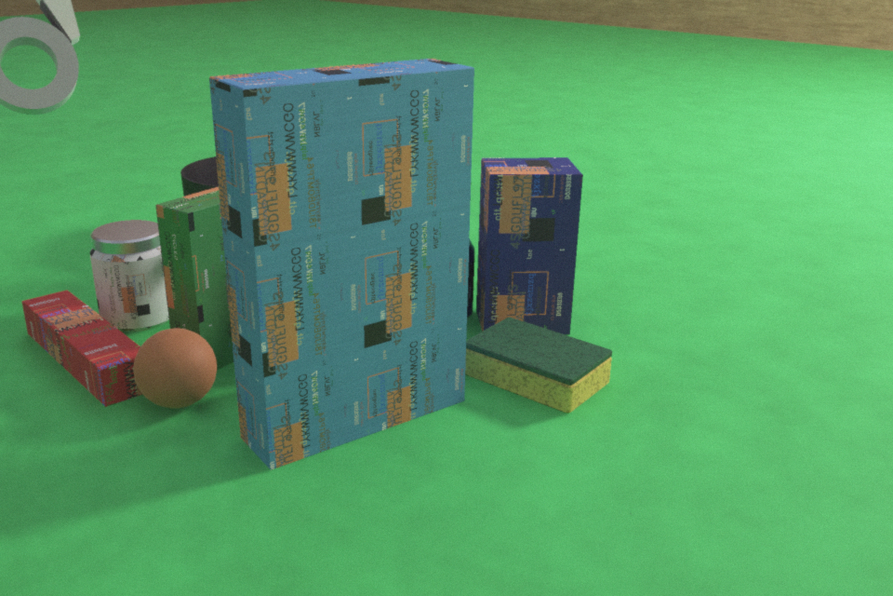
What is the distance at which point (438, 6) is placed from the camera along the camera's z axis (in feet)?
14.060

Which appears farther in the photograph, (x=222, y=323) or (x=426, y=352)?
(x=222, y=323)

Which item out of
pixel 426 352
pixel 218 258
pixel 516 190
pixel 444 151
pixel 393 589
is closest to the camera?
pixel 393 589

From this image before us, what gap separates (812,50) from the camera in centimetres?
308.0

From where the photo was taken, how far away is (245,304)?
61.7cm

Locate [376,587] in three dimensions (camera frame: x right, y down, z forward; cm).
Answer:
(-4.4, 18.0, 53.8)

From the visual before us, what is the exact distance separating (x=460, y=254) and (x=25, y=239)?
2.275ft

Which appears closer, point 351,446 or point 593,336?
point 351,446

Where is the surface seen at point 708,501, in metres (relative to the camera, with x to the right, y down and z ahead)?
(0.189, 0.147, 0.625)

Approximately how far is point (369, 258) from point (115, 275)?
32.8 centimetres

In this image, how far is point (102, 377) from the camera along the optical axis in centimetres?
72.1

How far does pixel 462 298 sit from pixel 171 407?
0.257 m

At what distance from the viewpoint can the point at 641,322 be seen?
909 mm

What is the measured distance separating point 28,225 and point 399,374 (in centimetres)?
71.8

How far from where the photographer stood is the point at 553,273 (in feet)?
2.788

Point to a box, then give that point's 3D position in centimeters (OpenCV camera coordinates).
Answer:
(344, 247), at (-7.3, -3.7, 62.4)

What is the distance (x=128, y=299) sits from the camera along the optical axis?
33.34 inches

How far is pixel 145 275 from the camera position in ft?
2.772
